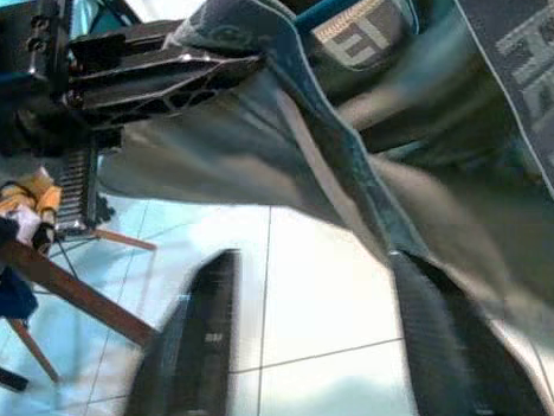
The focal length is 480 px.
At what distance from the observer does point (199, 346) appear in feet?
0.258

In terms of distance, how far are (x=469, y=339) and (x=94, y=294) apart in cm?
93.1

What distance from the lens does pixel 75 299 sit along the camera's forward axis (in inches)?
35.31

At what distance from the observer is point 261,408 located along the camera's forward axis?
91.2 cm

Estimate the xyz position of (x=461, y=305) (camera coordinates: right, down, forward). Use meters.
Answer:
(0.033, 0.017, 0.085)

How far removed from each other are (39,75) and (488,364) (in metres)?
0.150

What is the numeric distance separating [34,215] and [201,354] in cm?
94.4

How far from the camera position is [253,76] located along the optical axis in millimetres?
174

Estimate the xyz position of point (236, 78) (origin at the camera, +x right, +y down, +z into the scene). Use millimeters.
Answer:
(-15, -47, 173)

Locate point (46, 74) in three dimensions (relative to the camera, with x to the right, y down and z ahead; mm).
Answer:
(-75, -44, 155)

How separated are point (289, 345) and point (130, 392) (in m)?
0.909

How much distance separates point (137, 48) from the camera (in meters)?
0.178

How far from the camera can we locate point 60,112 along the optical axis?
16.6 cm

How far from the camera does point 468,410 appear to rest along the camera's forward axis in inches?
2.77

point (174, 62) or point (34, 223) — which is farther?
point (34, 223)

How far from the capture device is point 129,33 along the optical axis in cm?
18.0

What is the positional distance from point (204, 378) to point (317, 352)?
888mm

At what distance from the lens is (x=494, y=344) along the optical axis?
0.078 metres

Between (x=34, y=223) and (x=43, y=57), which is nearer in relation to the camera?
(x=43, y=57)
